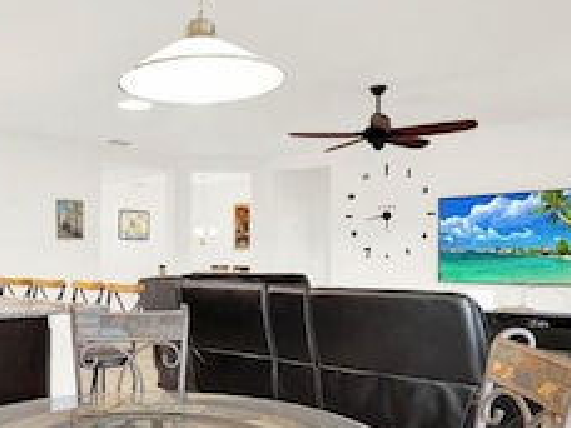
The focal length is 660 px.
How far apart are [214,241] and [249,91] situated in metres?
12.9

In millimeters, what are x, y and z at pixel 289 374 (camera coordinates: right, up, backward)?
(-7, -1004, -4053)

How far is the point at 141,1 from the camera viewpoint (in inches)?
155

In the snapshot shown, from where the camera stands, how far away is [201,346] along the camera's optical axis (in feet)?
14.4

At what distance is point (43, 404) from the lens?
2013 millimetres

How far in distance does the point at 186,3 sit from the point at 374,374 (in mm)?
2433

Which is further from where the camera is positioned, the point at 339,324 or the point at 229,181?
the point at 229,181

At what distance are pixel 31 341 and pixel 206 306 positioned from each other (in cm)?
120

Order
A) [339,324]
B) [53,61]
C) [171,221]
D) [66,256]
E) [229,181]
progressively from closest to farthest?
[339,324]
[53,61]
[66,256]
[171,221]
[229,181]

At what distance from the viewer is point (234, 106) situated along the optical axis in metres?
6.80

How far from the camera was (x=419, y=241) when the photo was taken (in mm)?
8709

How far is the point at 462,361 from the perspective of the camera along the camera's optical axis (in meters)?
3.53

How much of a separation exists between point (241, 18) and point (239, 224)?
9.98 metres

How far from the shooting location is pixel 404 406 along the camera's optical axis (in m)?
3.70

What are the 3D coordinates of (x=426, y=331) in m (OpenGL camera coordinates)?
(0.70, -0.63, -3.56)

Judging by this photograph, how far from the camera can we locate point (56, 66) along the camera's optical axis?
5.13m

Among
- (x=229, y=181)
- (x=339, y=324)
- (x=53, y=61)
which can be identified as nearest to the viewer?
(x=339, y=324)

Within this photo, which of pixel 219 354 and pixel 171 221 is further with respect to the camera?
pixel 171 221

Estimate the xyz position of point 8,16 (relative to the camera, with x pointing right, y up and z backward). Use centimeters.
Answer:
(-178, 125, -404)

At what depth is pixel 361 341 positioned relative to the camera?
3.74m

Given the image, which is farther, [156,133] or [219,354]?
[156,133]

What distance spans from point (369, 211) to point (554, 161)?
7.41ft

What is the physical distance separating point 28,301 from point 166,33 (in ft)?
6.67
